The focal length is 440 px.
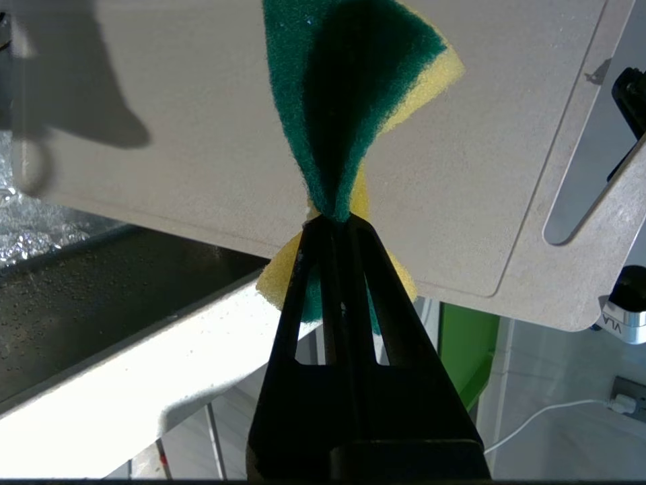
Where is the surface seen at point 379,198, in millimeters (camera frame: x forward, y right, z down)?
(242, 30, -24)

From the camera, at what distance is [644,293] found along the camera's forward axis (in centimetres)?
24.4

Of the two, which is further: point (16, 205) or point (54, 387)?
point (16, 205)

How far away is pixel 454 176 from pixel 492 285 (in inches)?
2.52

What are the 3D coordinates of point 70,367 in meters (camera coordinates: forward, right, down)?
(0.315, -0.189, 0.093)

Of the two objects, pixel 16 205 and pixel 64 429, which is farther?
pixel 16 205

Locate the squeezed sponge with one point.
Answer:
(353, 100)

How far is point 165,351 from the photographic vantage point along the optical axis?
1.178 ft

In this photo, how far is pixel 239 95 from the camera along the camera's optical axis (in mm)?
243

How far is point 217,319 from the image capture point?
39.5 cm

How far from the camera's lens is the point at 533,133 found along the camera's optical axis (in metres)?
0.222

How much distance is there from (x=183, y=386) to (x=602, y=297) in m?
0.323

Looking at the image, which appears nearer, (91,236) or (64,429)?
(64,429)

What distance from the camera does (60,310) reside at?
0.387m

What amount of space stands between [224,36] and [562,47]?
16.9cm

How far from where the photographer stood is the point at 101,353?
0.328 metres

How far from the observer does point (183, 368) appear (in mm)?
377

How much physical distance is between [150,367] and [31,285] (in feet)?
0.574
